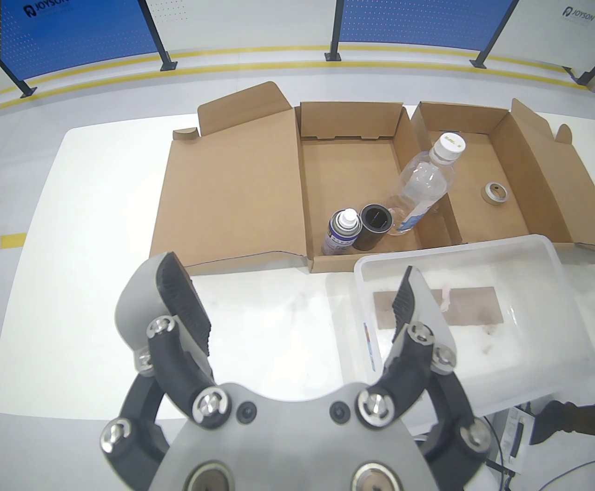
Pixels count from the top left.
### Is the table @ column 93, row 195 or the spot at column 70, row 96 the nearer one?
table @ column 93, row 195

